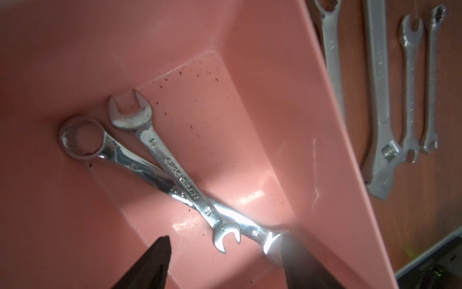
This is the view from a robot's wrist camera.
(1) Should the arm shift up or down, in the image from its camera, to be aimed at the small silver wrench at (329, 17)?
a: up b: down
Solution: a
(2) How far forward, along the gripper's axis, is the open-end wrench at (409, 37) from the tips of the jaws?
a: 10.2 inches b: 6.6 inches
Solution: b
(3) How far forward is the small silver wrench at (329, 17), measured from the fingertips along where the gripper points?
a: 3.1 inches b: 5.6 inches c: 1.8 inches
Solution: b
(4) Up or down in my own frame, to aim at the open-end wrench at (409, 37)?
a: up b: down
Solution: a
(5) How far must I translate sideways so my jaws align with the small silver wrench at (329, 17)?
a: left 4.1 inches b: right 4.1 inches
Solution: b
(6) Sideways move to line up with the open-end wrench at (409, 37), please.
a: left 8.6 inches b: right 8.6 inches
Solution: b
